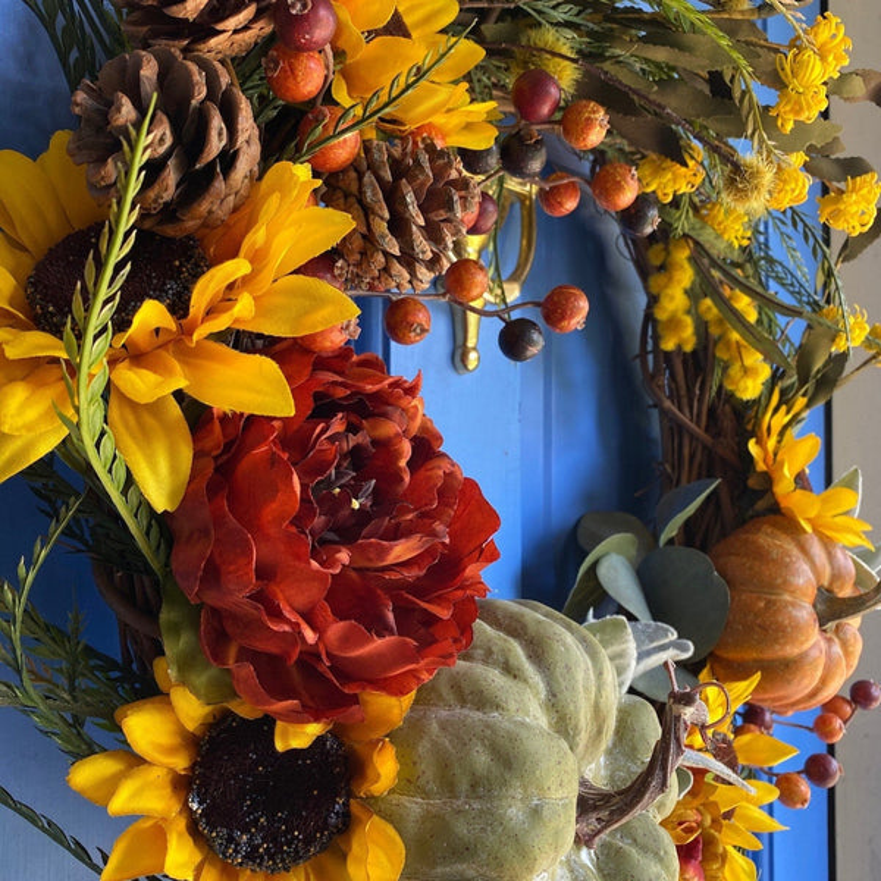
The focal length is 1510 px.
Camera-wise, the pumpkin stem at x=645, y=783 or the small pine cone at x=179, y=134, which is closer?
=> the small pine cone
Is the red peony flower at x=331, y=541 less than 11 inches from the camera? Yes or no?
=> no
From the camera, how far is the green fern sprig at x=94, y=360?
=> 16.4 inches
Please tell me the depth of the sunflower brown center at x=140, y=284 as seen from the camera.
=> 18.4 inches
Is the spot at pixel x=729, y=223 more remote from the camera than the spot at pixel x=696, y=112? Yes or no?
=> yes
How far into the scene is the spot at pixel x=191, y=24, counting from the camera?
=> 18.4 inches
Estimate, in the real 3D scene, the distance from the small pine cone at x=179, y=134 to the green fern sprig at x=94, y=360.
=> 3.1 inches
Please compute the straight-line distance between the red peony flower at x=331, y=541 and the pumpkin stem at x=645, y=783.
=> 5.8 inches
